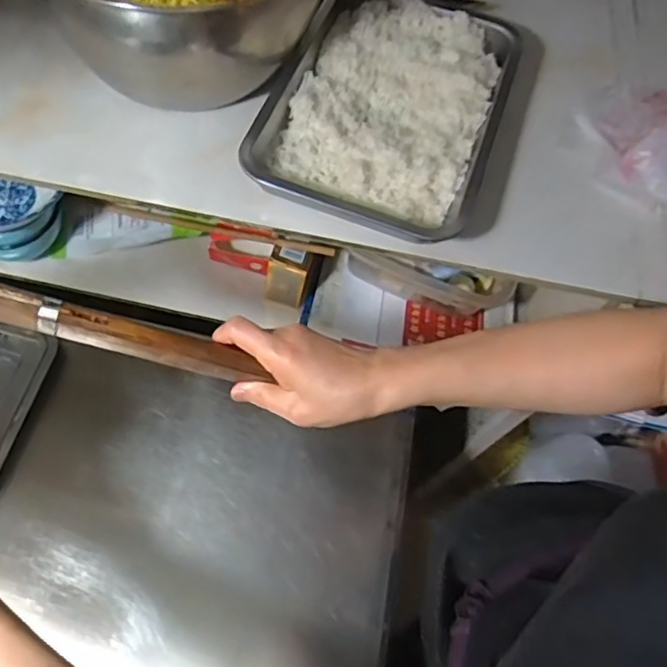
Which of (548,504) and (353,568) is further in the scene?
(353,568)

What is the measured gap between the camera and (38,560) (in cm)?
62.0

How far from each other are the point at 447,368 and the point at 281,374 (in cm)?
11.3

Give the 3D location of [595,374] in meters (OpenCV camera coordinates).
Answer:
(0.169, 0.026, 0.437)

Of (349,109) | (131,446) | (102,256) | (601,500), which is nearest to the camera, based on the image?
(601,500)

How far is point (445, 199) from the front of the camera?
577 millimetres

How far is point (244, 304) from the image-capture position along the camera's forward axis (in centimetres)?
78.7

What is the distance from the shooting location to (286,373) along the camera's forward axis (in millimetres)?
430

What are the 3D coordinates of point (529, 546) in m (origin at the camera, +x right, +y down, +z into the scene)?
(0.157, 0.175, 0.542)

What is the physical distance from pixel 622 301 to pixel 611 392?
0.187 m

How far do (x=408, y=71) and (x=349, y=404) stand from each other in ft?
1.264

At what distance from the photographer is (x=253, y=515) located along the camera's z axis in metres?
0.688

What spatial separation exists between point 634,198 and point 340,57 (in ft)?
1.039

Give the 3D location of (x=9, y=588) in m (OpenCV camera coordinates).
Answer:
(-0.335, 0.264, 0.598)

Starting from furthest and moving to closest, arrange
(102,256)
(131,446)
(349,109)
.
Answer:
1. (102,256)
2. (131,446)
3. (349,109)

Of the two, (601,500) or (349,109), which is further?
(349,109)

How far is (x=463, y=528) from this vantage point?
55.6 centimetres

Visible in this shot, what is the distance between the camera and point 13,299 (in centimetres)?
38.1

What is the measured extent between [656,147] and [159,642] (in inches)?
26.26

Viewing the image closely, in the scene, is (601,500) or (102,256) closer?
(601,500)

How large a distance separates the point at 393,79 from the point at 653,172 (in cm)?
25.8

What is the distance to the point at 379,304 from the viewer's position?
798mm

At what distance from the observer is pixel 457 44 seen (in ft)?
2.118
